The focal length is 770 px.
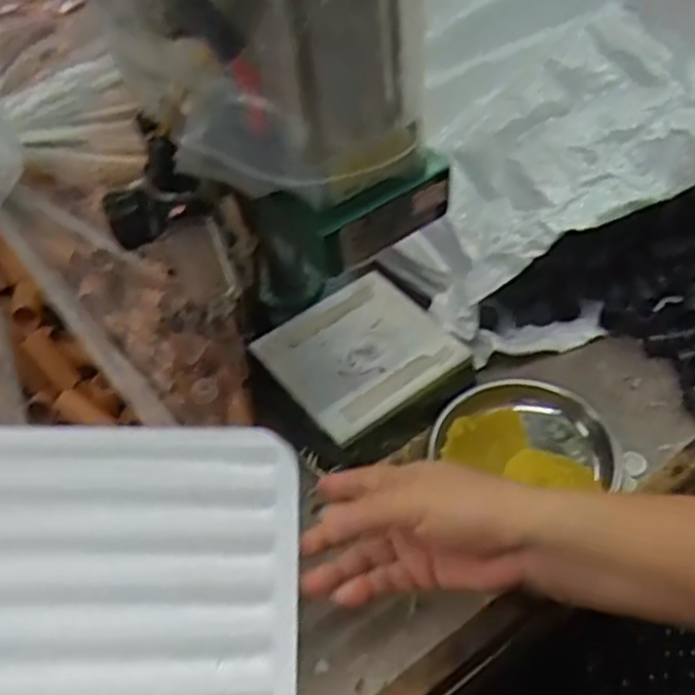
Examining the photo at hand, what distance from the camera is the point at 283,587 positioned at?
1.397 feet

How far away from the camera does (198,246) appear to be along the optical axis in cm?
48.3

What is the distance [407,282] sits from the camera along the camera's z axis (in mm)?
645

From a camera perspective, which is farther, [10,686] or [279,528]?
[279,528]

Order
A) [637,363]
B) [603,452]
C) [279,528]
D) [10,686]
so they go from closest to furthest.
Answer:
[10,686]
[279,528]
[603,452]
[637,363]

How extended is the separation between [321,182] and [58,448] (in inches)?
9.06

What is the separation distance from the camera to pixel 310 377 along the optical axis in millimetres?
554

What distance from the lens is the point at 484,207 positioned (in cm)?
61.8

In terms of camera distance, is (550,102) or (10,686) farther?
(550,102)

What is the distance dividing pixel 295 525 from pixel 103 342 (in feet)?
0.69

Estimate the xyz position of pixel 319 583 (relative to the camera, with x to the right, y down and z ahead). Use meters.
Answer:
(-0.016, 0.133, 0.431)

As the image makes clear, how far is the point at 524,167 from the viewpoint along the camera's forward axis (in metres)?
0.60

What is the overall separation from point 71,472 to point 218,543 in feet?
0.33

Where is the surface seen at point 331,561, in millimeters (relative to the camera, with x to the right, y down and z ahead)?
(-9, 122, 435)

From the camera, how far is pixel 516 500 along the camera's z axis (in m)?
0.39

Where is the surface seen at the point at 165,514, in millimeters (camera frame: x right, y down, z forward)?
(-107, 98, 453)

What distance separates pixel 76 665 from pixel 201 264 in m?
0.24

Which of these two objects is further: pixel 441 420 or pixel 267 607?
pixel 441 420

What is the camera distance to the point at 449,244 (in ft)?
2.02

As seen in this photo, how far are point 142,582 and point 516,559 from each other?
8.05 inches

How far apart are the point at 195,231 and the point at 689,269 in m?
0.39

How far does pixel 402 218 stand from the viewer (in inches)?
17.50

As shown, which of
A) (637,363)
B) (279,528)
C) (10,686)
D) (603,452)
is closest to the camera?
(10,686)
